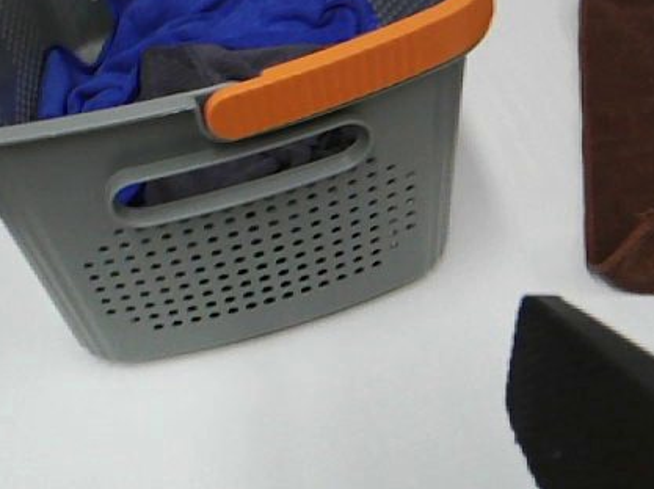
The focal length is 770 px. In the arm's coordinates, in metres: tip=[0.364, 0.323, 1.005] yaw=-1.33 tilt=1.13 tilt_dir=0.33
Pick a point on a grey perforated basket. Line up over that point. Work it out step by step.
Grey perforated basket: at (275, 251)
Spot straight below the gripper: below the image
Gap right in the image: about -0.014 m
Gap up in the image: about 0.175 m
Image right, in the arm's axes = (cos(yaw), sin(yaw)) = (cos(-1.33), sin(-1.33)) = (0.238, -0.971)
Image up, in the arm's axes = (-sin(yaw), cos(yaw)) = (0.971, 0.238)
Move = gap right * image right + gap up * image up = -0.014 * (0.238, -0.971) + 0.175 * (0.971, 0.238) = (0.167, 0.055) m
New position = tip + move = (0.364, 0.323) + (0.167, 0.055) = (0.531, 0.378) m
Length of the move = sqrt(0.167^2 + 0.055^2) = 0.176 m
Already lined up (within 0.02 m)? 0.176 >= 0.02, so no
